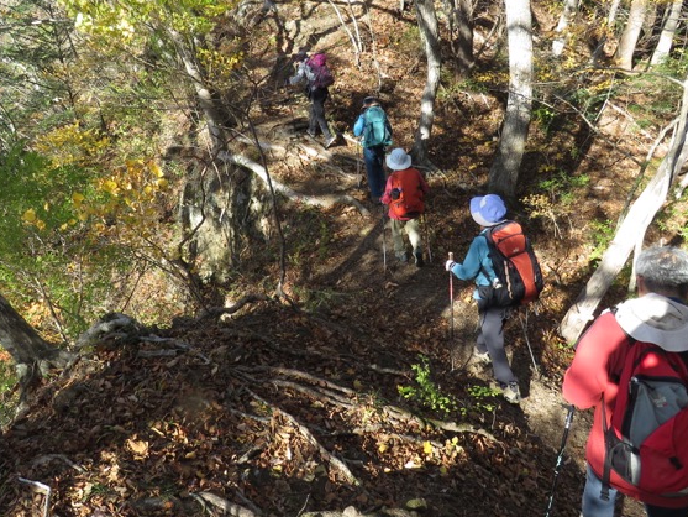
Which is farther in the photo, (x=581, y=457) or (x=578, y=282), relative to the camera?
(x=578, y=282)

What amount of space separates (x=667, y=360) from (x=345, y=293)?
5.42 meters

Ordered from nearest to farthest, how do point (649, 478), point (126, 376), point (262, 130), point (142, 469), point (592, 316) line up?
point (649, 478), point (142, 469), point (126, 376), point (592, 316), point (262, 130)

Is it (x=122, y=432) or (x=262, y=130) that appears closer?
(x=122, y=432)

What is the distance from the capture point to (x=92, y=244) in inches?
299

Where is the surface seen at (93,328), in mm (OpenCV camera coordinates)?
(-2612, 706, 4624)

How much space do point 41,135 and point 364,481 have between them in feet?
52.5

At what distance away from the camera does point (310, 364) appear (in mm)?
4923

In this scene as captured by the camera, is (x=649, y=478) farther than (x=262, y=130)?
No

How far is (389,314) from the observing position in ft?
22.2

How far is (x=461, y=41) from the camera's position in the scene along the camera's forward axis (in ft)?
32.6

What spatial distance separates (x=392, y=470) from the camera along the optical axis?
3803 mm

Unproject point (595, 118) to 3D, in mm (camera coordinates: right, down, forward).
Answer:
(5819, -3266, 9897)

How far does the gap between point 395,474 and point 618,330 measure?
2.18 meters

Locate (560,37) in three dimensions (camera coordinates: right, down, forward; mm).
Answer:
(5127, -5249, 9961)

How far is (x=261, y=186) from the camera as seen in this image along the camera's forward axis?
10238 mm

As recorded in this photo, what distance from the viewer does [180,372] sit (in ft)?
13.9

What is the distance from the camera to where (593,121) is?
10180mm

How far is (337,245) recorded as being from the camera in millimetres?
8648

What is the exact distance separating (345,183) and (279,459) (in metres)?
6.66

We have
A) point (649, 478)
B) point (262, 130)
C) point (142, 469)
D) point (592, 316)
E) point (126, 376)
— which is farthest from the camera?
point (262, 130)

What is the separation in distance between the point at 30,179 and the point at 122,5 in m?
3.71

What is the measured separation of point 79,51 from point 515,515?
54.4ft
